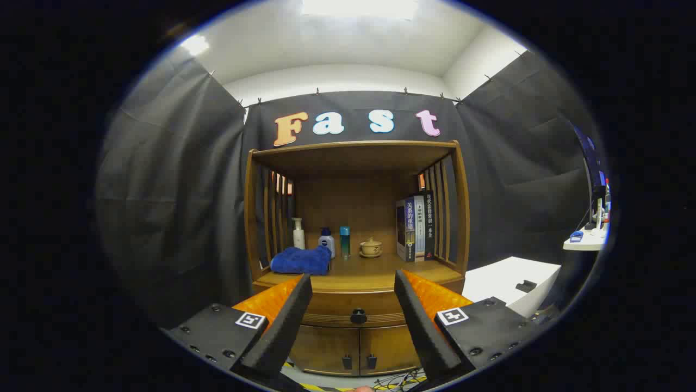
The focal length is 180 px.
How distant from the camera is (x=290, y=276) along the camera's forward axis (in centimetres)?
45.0

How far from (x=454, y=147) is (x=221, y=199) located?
1295 millimetres

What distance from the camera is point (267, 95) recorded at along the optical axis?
138.6 cm

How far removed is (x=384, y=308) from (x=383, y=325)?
0.055 metres

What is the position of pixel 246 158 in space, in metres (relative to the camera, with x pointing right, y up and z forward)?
(-0.854, 0.411, 1.208)

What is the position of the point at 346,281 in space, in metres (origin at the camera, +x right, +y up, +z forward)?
(-0.015, -0.239, 0.433)

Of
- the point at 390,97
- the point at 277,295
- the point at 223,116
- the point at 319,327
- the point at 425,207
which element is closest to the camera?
the point at 277,295

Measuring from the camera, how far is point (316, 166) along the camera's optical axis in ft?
1.943

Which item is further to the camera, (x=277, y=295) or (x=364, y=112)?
(x=364, y=112)

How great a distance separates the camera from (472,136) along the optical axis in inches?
47.31

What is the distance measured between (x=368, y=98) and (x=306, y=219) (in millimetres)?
1284

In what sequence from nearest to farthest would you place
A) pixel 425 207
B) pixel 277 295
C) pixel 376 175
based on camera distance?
1. pixel 277 295
2. pixel 425 207
3. pixel 376 175

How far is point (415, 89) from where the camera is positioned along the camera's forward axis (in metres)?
1.375

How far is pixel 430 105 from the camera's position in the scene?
125.3cm

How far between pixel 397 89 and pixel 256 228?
5.967ft

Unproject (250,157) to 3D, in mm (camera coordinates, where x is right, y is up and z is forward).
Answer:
(-285, 148, 424)

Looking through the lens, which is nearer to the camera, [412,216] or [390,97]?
[412,216]

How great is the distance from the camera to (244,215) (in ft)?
1.319

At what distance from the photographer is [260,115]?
1286mm

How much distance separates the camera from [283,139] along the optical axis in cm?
123.8

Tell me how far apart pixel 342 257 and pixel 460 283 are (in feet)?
1.506

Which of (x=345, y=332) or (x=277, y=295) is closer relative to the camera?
(x=277, y=295)

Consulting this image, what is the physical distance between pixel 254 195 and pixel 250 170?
0.080m
